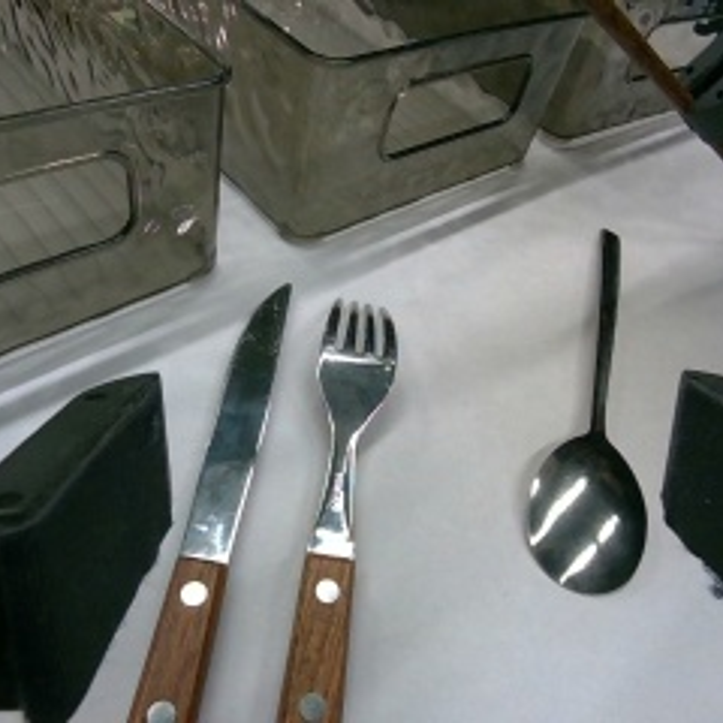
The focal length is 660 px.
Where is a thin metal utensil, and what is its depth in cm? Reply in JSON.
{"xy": [359, 344], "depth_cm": 21.7}
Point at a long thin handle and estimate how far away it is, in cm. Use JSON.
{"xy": [173, 670], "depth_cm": 14.8}
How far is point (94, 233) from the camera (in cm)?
24.1
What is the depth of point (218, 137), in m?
0.197
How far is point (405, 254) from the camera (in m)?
0.271
